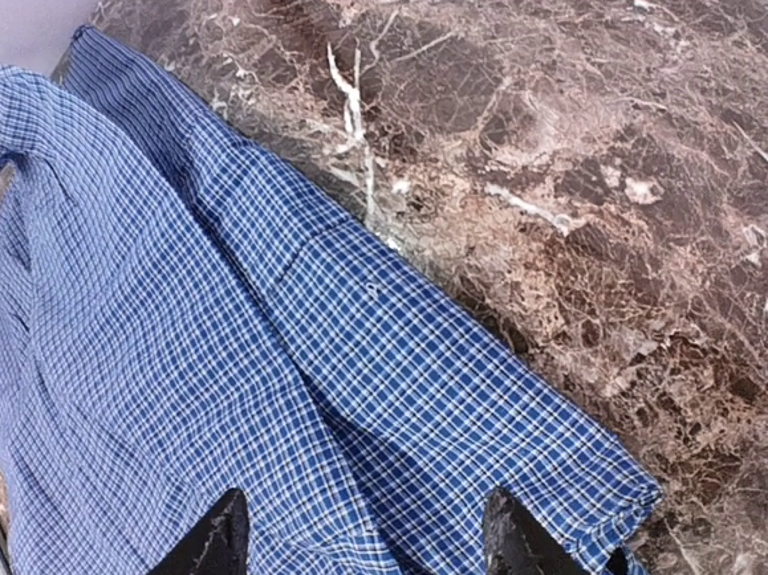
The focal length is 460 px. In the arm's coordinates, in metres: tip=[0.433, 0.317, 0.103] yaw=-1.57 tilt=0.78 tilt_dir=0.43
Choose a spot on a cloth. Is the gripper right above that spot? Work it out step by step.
Cloth: at (189, 331)
Spot straight below the gripper: (446, 461)
Offset right in the picture: about -0.129 m
Offset up in the picture: about 0.056 m
Picture right, in the arm's axes = (cos(yaw), sin(yaw)) = (cos(-1.57), sin(-1.57)) = (0.001, -1.000)
Picture up, in the arm's axes = (-sin(yaw), cos(yaw)) = (1.000, 0.001)
Move = offset right * picture right + offset up * picture up = -0.129 * (0.001, -1.000) + 0.056 * (1.000, 0.001) = (0.056, 0.129) m
Target = tip + move = (0.433, 0.317) + (0.056, 0.129) = (0.489, 0.446) m
Distance to move = sqrt(0.056^2 + 0.129^2) = 0.141 m
Lined up (within 0.02 m)? 0.141 >= 0.02, so no
